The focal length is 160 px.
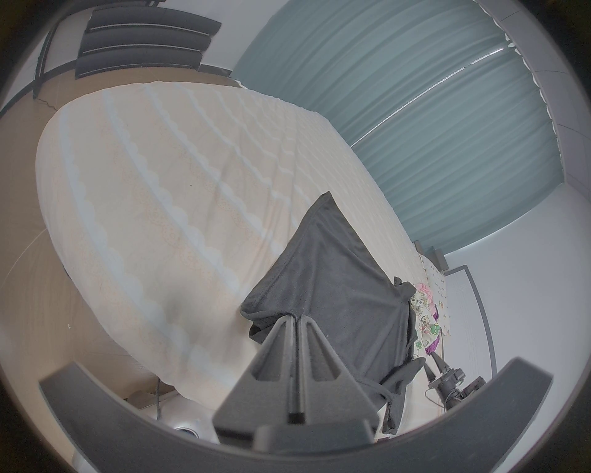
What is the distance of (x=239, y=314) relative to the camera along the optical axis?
0.483ft

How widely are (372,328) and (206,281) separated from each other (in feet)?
1.052

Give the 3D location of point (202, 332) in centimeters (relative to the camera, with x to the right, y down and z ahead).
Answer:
(-8.2, 8.5, 11.8)

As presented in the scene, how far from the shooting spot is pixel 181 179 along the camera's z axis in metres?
0.160

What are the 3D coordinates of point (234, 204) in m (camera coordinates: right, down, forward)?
(-0.079, -0.042, 0.201)

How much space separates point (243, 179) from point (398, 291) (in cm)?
55.7

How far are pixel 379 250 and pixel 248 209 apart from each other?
0.466m

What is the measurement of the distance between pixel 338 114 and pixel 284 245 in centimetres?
161.3

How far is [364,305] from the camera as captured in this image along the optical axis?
293 mm

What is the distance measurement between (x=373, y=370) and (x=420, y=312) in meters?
0.411

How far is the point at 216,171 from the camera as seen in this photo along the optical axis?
0.201 metres

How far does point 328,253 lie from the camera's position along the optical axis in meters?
0.279

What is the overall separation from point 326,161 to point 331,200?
242 mm

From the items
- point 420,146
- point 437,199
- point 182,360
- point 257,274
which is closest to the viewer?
point 182,360

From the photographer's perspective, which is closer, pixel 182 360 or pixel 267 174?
pixel 182 360

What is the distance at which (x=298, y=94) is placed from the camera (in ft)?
4.183

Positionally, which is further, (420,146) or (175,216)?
(420,146)

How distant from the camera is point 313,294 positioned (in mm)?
215

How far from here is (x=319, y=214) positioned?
1.028 feet

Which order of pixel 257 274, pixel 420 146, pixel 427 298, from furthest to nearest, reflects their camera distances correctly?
pixel 420 146 → pixel 427 298 → pixel 257 274

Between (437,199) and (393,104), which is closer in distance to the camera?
(393,104)

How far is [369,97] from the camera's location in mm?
1058

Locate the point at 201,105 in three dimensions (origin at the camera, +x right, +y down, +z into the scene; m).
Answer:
(-0.181, -0.254, 0.227)
